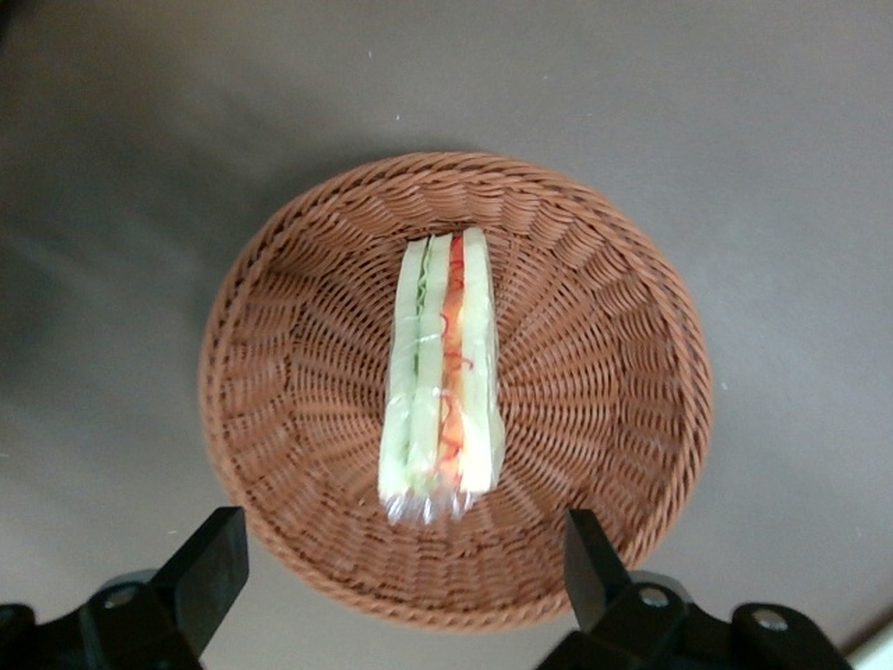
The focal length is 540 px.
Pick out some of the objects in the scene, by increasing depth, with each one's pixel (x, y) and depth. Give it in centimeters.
1. wrapped sandwich: [443, 441], 24.2 cm
2. brown wicker basket: [606, 397], 34.1 cm

